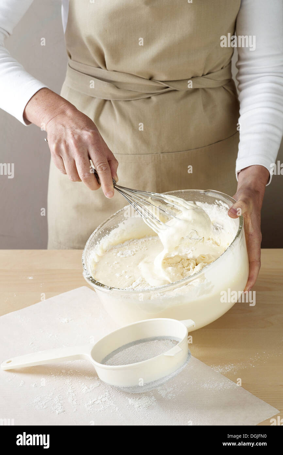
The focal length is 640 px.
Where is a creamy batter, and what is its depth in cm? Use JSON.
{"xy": [164, 248], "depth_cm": 106.4}
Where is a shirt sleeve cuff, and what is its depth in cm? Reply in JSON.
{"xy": [26, 98], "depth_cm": 115.7}
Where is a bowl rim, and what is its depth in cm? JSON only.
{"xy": [169, 284], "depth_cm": 91.3}
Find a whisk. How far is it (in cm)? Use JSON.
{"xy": [151, 205], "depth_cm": 107.0}
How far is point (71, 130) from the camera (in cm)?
107.5
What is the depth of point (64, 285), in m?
1.154
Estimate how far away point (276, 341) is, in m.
0.969
